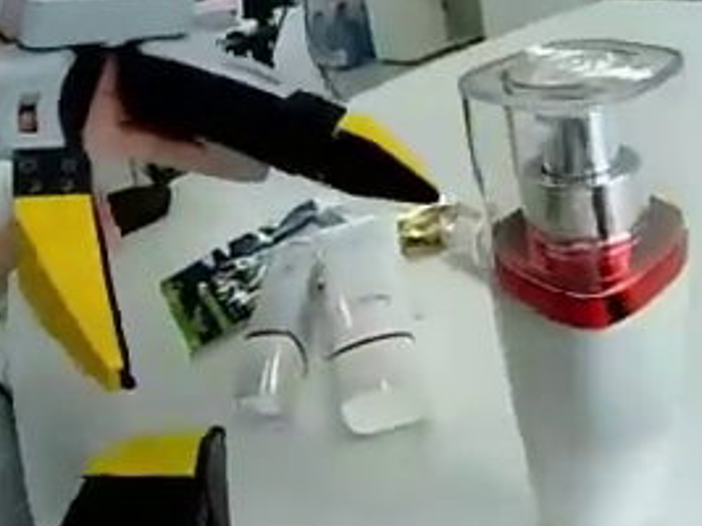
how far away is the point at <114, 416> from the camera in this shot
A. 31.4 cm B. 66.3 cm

A

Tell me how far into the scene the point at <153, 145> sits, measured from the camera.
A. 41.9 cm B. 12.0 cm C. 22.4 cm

C

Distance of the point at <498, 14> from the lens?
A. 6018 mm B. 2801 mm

B

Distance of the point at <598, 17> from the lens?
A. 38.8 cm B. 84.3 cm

B

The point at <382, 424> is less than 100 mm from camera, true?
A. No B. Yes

A

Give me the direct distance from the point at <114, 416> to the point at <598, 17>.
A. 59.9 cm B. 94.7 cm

B

